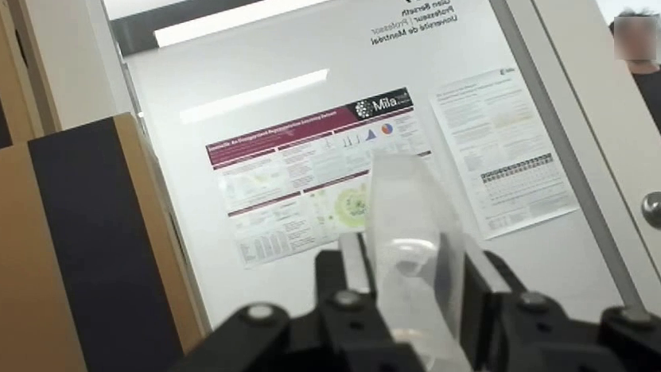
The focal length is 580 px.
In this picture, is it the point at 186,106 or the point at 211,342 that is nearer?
the point at 211,342

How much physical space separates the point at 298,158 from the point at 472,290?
2337mm

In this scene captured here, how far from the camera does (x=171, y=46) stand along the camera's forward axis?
2.440 m

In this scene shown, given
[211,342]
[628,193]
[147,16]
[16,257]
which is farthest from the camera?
[147,16]

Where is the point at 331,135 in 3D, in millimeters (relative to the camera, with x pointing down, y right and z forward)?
(-214, 0, 2499)

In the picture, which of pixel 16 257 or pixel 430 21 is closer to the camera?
pixel 16 257

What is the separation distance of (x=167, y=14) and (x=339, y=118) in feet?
2.689

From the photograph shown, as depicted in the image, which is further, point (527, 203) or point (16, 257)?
point (527, 203)

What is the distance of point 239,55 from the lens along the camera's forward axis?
97.44 inches

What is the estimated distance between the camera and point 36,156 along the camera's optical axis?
859 millimetres

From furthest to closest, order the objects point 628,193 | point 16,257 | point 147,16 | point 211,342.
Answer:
point 147,16 > point 628,193 > point 16,257 > point 211,342

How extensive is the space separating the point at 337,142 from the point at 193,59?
701 millimetres

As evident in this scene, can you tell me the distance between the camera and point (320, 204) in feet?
8.039

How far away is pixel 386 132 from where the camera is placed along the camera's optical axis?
99.81 inches

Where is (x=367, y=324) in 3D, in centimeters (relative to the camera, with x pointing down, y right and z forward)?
(2.8, 0.7, 11.7)

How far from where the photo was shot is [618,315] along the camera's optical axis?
0.123 metres

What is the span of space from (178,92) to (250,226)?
25.04 inches

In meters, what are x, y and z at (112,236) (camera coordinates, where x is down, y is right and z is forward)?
(0.075, -0.325, 0.848)

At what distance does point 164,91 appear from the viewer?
94.51 inches

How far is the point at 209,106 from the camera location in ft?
7.950

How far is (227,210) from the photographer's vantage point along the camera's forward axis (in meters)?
2.381

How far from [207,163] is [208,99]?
10.56 inches

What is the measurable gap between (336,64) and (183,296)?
1.840 m
